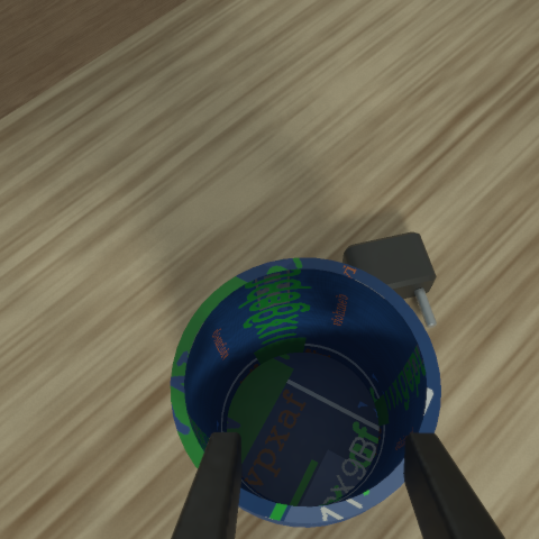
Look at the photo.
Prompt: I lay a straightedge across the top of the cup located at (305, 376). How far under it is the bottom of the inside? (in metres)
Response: 0.064

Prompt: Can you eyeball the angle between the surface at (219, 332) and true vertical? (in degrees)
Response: 1

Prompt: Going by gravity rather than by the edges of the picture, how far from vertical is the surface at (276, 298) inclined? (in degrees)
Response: 1

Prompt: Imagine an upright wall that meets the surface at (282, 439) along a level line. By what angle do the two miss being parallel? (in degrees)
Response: 90

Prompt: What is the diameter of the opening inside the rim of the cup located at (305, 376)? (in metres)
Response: 0.067

